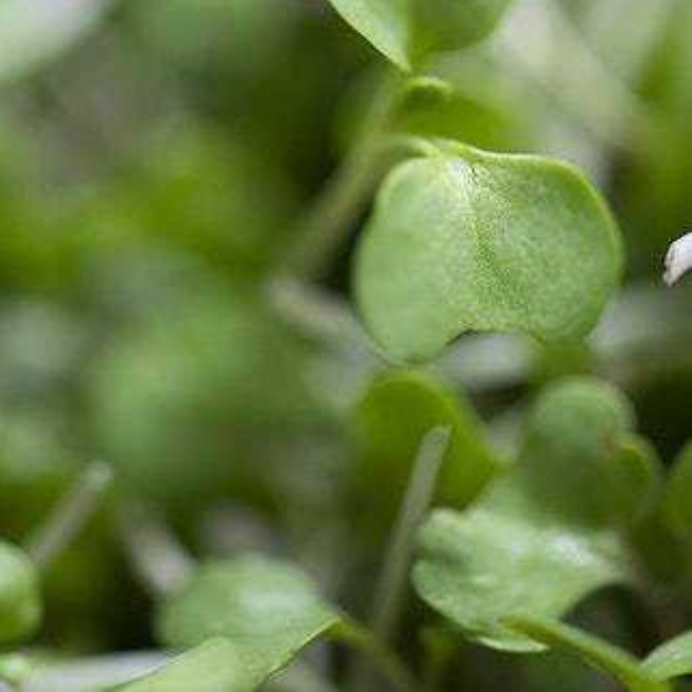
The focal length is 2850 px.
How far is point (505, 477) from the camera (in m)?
0.12
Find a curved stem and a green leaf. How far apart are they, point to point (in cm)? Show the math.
Curved stem: pixel (346, 188), depth ~ 13.1 cm
Green leaf: pixel (542, 518), depth ~ 12.2 cm
Offset across the image ~ 1.6 cm
Depth offset = 13.1 - 12.2 = 0.9 cm
Total distance = sqrt(offset across the image**2 + depth offset**2) = sqrt(1.6**2 + 0.9**2) = 1.8 cm
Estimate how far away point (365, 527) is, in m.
0.14
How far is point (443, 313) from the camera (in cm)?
11.5
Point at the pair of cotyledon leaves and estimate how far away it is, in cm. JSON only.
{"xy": [455, 190], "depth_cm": 11.7}
